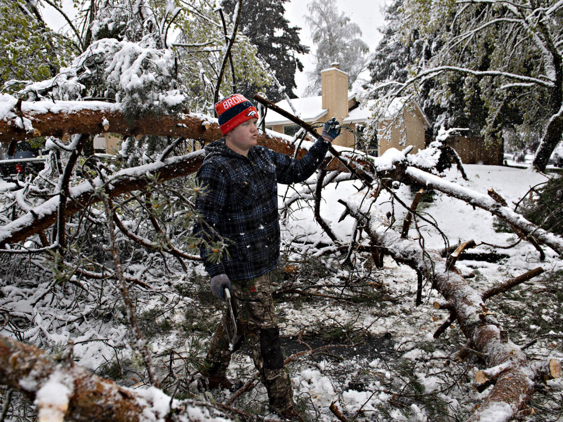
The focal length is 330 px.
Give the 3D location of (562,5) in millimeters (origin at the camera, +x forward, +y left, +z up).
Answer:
(7982, -6698, 4900)

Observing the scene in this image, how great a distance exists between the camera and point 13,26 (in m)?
4.64

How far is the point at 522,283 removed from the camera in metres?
4.35

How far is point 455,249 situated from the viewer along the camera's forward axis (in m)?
3.57

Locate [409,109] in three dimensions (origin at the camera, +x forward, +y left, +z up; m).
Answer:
(9.16, -3.51, 2.80)

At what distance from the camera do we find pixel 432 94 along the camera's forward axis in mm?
12358

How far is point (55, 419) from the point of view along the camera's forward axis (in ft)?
2.08

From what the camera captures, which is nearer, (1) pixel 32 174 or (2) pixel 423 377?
(2) pixel 423 377

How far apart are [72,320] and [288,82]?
73.9 ft

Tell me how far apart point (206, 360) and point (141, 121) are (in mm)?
1957

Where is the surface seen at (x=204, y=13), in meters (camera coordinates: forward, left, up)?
(6.72, 1.56, 4.01)

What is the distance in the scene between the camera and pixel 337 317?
3.62m

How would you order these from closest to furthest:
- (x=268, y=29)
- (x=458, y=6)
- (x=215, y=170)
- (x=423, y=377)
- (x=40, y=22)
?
1. (x=215, y=170)
2. (x=423, y=377)
3. (x=40, y=22)
4. (x=458, y=6)
5. (x=268, y=29)

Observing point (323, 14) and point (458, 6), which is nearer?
point (458, 6)

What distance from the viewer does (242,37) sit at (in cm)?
669

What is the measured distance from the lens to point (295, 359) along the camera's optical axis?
2728mm

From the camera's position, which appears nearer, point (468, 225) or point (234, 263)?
point (234, 263)

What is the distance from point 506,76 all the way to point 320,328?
30.2 feet

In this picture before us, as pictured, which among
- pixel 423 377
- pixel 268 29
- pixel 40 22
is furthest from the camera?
pixel 268 29

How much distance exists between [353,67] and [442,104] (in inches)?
671

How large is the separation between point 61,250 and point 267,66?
19.9ft

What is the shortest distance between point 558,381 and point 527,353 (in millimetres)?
376

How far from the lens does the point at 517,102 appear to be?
1012cm
